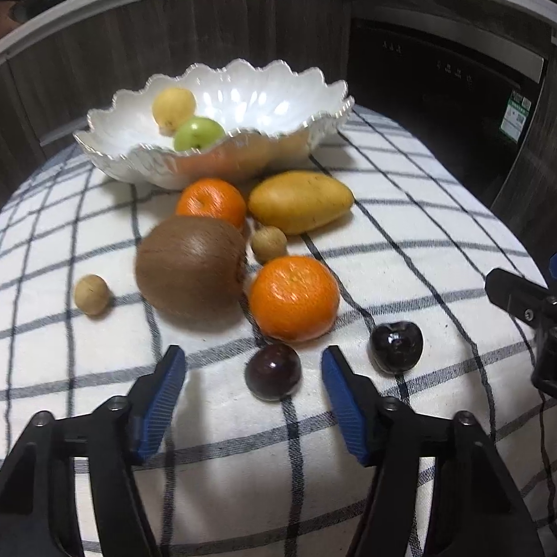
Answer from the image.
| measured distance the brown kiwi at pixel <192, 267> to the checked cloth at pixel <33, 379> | 13.9cm |
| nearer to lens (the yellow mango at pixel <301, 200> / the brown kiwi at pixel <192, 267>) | the brown kiwi |
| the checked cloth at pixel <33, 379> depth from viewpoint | 13.1cm |
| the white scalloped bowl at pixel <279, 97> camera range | 30.1cm |
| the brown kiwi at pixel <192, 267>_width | 5.7cm |
